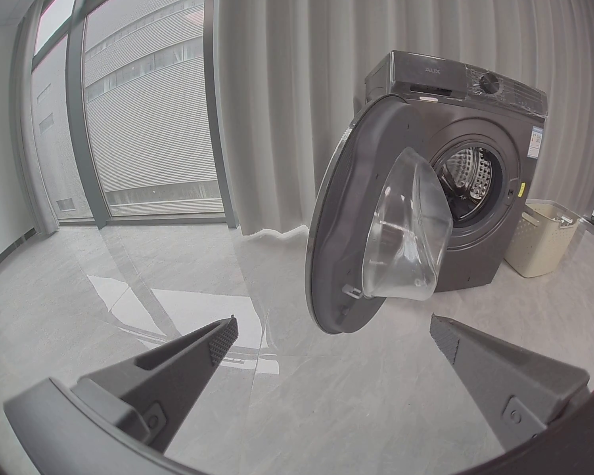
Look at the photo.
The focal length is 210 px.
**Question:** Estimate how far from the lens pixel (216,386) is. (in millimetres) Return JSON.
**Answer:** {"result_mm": 550}

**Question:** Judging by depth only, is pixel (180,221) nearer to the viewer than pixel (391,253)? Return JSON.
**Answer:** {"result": false}

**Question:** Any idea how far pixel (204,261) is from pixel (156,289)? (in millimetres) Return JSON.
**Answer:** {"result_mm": 290}

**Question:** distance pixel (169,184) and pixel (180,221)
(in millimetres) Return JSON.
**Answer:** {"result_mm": 295}

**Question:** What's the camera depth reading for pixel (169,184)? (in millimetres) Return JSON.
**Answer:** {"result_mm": 1438}

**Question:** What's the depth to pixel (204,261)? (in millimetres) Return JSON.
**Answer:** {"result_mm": 1108}

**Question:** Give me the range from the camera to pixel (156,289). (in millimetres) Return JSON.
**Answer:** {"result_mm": 933}

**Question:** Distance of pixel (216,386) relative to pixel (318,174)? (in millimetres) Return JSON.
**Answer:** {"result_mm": 991}

